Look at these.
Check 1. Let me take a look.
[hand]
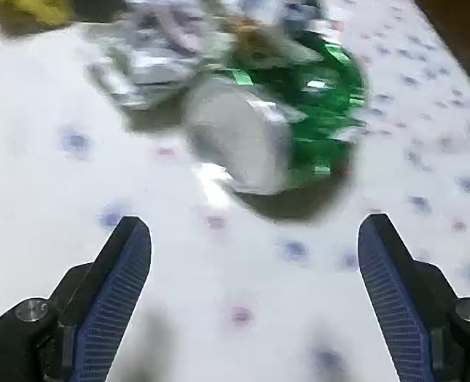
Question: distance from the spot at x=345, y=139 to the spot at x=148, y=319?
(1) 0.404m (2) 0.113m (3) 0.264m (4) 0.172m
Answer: 2

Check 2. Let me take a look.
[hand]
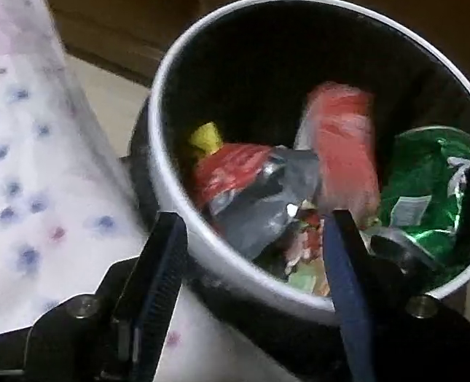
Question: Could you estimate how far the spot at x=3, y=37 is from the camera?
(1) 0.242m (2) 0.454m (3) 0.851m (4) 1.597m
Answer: 1

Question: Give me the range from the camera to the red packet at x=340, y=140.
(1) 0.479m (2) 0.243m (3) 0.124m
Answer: 2

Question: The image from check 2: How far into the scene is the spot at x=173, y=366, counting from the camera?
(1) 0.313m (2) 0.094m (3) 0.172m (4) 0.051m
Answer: 3

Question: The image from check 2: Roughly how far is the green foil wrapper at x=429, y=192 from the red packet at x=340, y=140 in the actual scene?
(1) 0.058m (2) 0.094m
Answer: 1

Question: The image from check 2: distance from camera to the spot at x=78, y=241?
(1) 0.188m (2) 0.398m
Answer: 1

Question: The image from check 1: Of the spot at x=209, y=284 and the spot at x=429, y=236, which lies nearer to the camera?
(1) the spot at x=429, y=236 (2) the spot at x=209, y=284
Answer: 2

